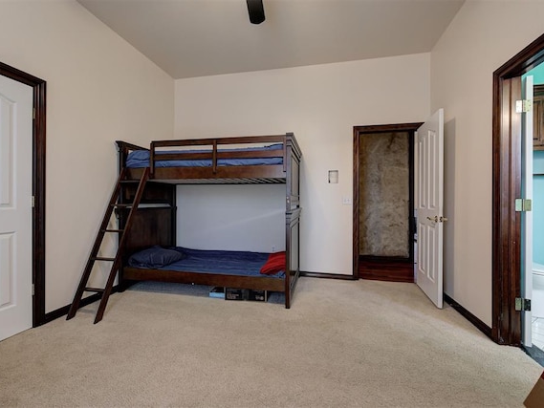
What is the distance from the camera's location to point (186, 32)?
9.63 feet

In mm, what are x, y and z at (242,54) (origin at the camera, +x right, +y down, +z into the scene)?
(-392, -1973, 3397)

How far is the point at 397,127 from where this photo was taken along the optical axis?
3378 millimetres

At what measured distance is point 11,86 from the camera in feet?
6.44

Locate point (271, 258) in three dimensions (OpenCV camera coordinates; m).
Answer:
(-0.01, 0.65, 3.05)

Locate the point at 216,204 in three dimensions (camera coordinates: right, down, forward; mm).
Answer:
(-861, 15, 3986)

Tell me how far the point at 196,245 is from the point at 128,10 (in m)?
2.98

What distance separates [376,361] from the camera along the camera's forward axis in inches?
67.0

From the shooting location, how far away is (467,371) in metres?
1.61

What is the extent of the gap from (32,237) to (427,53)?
473cm

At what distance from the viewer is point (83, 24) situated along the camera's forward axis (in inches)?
99.7

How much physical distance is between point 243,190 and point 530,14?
3.22m

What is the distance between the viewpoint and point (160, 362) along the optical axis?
65.9 inches

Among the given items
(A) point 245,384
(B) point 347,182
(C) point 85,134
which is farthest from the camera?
(B) point 347,182

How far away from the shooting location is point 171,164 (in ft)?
9.09

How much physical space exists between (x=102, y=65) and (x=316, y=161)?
9.06 feet

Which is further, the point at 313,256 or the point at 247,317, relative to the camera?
the point at 313,256

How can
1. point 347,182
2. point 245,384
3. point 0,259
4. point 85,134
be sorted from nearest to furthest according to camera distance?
point 245,384 → point 0,259 → point 85,134 → point 347,182

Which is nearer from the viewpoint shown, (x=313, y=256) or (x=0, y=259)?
(x=0, y=259)

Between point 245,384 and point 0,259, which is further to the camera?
point 0,259

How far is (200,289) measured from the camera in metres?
3.06

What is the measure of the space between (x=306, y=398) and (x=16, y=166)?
2.64 metres

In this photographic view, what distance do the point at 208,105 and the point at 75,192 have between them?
2299mm
